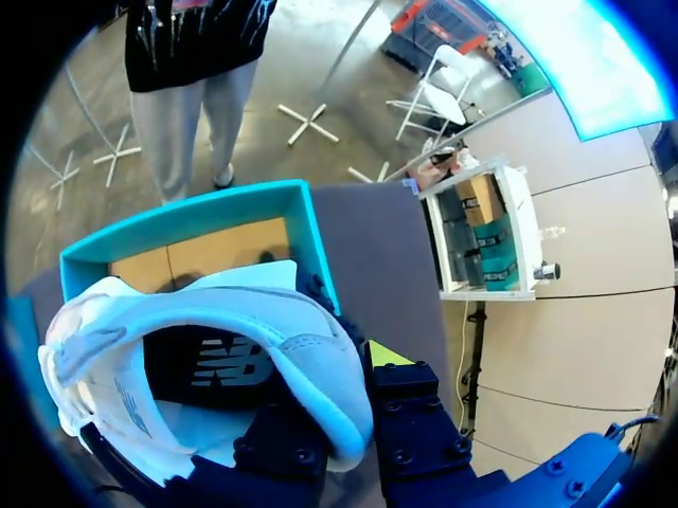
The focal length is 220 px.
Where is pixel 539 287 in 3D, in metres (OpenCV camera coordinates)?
(1.348, 0.195, 1.194)

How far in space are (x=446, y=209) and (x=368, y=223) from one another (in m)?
1.186

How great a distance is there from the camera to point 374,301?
436 millimetres

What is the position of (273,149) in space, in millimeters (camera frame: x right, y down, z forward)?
(-473, -657, 1149)

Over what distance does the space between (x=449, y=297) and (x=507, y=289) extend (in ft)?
1.407

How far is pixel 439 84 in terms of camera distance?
2069mm

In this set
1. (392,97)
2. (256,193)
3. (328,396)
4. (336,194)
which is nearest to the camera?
(328,396)

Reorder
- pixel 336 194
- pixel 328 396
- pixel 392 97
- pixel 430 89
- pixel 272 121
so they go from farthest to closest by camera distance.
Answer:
pixel 392 97 > pixel 430 89 > pixel 272 121 > pixel 336 194 > pixel 328 396

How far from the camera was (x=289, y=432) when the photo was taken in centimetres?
5.2

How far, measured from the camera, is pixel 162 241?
241mm

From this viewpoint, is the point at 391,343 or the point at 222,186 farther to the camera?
the point at 222,186

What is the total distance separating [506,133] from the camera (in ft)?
4.143

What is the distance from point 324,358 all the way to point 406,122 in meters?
1.814

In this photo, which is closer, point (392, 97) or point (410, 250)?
point (410, 250)

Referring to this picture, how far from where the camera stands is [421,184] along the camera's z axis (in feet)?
4.953

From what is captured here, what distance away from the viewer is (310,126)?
125.6 cm

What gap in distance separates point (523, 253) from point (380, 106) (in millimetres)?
1566

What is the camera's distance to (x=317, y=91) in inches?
51.35

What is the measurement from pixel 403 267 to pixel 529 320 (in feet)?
4.918

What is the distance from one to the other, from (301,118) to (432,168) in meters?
0.945

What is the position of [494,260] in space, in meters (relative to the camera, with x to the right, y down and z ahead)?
(0.869, 0.003, 1.187)

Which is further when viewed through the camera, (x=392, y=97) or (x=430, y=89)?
(x=392, y=97)

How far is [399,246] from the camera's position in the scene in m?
0.478
